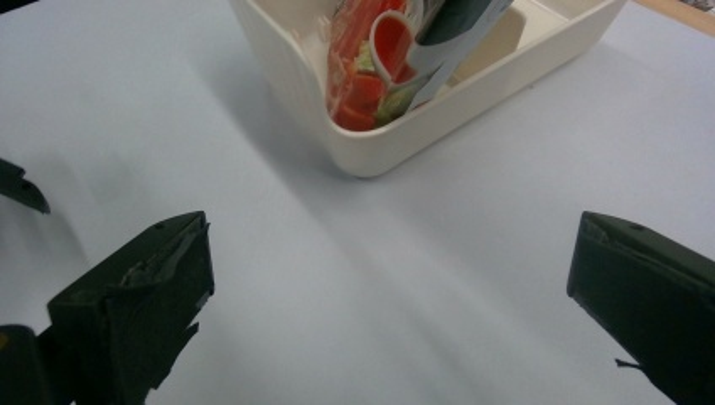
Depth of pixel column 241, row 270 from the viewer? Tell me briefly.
Estimated at 19.4 cm.
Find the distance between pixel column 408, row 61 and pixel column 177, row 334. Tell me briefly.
It comes to 12.1 cm.
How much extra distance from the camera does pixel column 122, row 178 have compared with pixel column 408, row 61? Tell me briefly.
I'd say 8.4 cm.
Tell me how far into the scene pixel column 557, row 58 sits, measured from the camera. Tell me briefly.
I'd say 23.0 cm.
